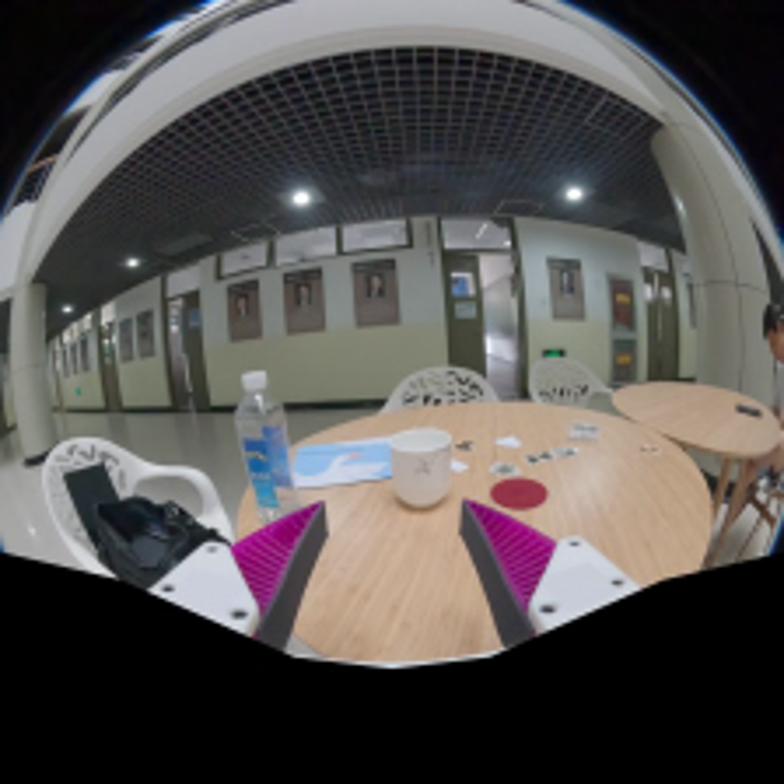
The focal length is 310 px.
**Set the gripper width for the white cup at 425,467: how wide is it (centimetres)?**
7.6 cm

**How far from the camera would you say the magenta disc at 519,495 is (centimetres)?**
41.9 cm

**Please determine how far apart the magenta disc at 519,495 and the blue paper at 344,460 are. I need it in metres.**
0.348 m

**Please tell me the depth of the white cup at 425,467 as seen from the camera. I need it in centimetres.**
39.0 cm

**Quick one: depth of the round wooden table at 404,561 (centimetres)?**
30.6 cm

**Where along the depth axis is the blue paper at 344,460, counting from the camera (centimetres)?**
61.0 cm

